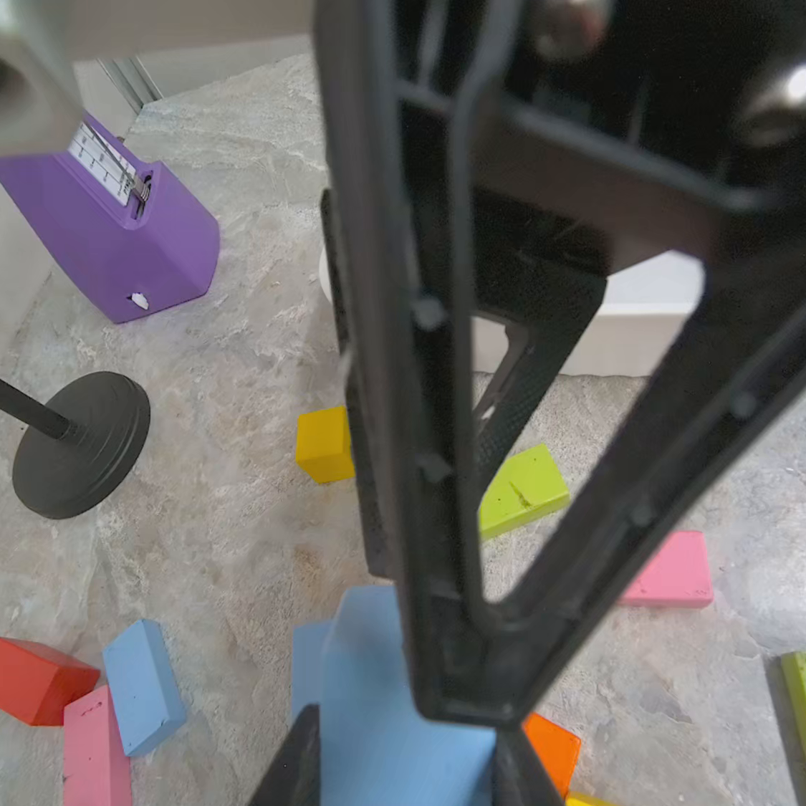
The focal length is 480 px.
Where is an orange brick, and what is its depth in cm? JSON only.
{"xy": [554, 741], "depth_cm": 18.9}
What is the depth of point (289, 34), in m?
0.05
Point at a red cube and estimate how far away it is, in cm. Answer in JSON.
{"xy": [28, 678], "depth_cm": 25.9}
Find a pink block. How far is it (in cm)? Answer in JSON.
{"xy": [94, 759], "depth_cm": 24.2}
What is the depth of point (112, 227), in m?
0.35
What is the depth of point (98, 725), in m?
0.25
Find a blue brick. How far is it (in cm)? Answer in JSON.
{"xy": [147, 703], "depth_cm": 24.7}
